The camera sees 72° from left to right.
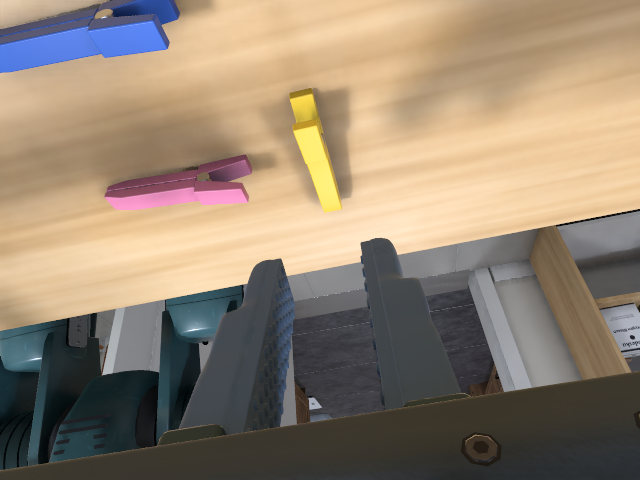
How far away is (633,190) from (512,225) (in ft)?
0.230

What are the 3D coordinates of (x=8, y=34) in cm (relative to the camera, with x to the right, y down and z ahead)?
(-10.8, -7.1, 15.2)

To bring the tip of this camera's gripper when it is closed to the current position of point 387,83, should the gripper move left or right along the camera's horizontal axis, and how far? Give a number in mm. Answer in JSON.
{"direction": "right", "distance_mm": 27}

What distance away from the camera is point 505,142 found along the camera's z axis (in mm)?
222

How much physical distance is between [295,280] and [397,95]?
179.6 cm

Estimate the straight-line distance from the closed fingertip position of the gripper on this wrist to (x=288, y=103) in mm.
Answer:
83

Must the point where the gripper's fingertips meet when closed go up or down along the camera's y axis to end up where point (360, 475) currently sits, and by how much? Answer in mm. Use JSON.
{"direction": "down", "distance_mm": 17}

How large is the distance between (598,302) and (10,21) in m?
1.723

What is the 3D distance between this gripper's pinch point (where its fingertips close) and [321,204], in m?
0.083

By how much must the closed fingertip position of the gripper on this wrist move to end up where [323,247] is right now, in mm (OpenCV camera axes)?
(0, -7, 130)

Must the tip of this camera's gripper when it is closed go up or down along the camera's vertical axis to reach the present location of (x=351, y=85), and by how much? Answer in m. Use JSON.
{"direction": "up", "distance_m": 0.078}

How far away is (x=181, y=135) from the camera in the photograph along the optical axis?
200mm

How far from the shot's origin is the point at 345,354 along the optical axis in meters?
2.731

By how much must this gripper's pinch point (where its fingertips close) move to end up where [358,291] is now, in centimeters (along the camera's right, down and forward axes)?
(18.2, 23.4, 194.6)

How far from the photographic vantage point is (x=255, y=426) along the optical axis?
0.089m

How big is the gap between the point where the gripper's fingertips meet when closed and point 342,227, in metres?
0.117

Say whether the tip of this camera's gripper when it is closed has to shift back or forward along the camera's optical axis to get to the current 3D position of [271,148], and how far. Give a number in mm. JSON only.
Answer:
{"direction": "forward", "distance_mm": 59}

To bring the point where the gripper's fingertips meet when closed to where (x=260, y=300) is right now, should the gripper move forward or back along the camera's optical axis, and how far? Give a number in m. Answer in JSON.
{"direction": "back", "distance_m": 0.027}

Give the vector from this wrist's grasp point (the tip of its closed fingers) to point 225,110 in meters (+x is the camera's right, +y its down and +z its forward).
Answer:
(-0.044, -0.068, 0.039)

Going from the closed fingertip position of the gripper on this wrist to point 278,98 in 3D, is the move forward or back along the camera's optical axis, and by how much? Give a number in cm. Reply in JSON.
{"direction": "forward", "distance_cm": 3.7}
